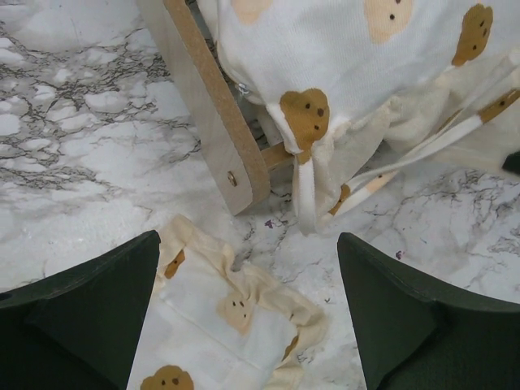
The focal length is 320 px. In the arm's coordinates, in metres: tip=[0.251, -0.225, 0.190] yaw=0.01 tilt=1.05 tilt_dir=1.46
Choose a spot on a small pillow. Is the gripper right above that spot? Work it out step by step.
Small pillow: pixel (220, 318)
Where the gripper would land: (224, 244)
Error right in the picture ≈ -0.003 m
Error up in the picture ≈ -0.059 m
Picture right, in the arm's axes = (cos(yaw), sin(yaw)) = (cos(0.01), sin(0.01)) = (1.000, 0.010)
Picture up, in the arm's axes = (-sin(yaw), cos(yaw)) = (-0.010, 1.000)
Move = error right × picture right + error up × picture up = -0.003 × (1.000, 0.010) + (-0.059) × (-0.010, 1.000) = (-0.002, -0.059) m
New position = tip + move = (0.251, -0.225) + (-0.002, -0.059) = (0.249, -0.284) m
Distance to move = √((-0.002)² + (-0.059)²) = 0.059 m
Lined up (within 0.02 m)? 0.059 ≥ 0.02, so no
